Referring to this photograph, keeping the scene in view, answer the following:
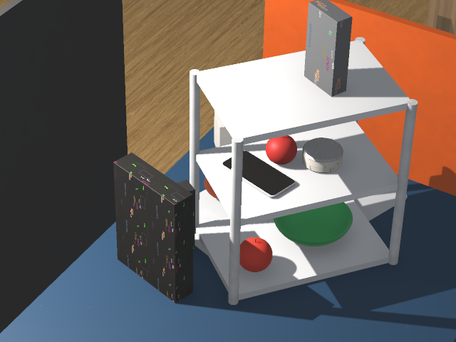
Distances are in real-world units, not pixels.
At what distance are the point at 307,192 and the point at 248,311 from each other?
0.276 m

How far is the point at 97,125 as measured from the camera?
345.9 centimetres

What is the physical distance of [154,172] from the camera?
2.748 meters

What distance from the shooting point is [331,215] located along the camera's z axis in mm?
3019

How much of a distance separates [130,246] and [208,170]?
0.231m

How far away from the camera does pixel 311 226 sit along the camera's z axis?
300.2cm

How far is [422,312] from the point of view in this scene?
2822 mm

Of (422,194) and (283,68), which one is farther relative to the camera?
(422,194)

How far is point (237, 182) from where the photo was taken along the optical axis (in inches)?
103.52

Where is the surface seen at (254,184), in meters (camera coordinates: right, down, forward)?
(0.053, 0.028, 2.783)

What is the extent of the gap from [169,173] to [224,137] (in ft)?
0.500

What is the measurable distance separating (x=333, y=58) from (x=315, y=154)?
0.259 m

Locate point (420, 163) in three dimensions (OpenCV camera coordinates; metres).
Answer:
(0.478, -0.019, 3.390)

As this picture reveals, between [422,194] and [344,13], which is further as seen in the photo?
[422,194]

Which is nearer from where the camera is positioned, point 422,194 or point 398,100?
point 398,100

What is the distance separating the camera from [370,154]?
9.463 feet

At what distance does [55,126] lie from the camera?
10.773 feet
